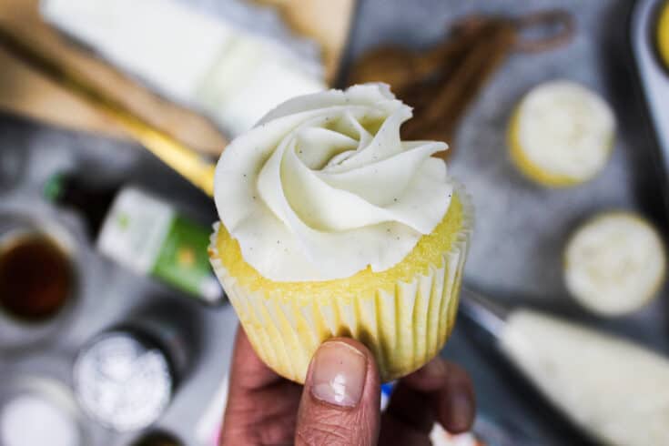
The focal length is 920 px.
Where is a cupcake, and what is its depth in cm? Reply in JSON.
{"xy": [340, 231], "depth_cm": 26.5}
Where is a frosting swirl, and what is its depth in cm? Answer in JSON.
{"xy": [329, 186], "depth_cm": 26.1}
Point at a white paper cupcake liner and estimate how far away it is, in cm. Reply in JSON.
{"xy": [359, 319], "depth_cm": 27.1}
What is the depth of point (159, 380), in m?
0.405
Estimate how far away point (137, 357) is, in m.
0.403
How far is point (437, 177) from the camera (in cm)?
27.1
